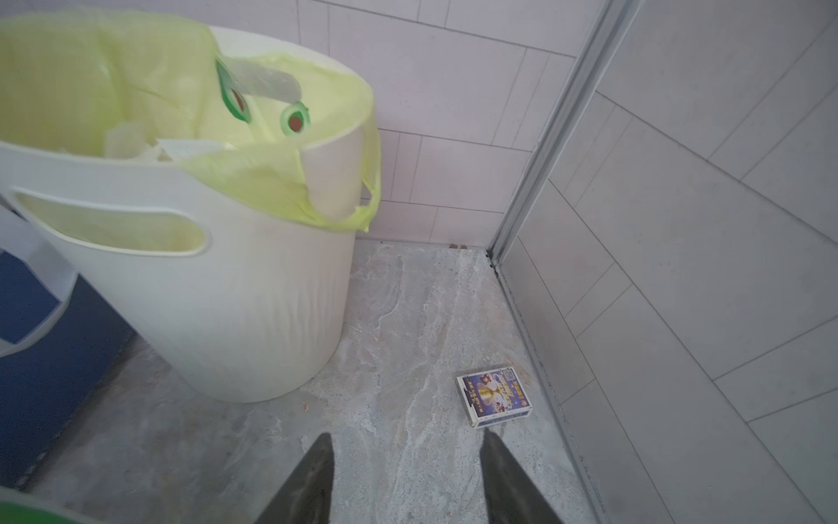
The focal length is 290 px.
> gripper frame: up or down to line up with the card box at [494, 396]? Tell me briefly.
It's down in the gripper's frame.
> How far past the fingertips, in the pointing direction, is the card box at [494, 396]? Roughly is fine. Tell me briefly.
Approx. 9 inches.
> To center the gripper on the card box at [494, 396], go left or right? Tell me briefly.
Right, as far as I can tell.
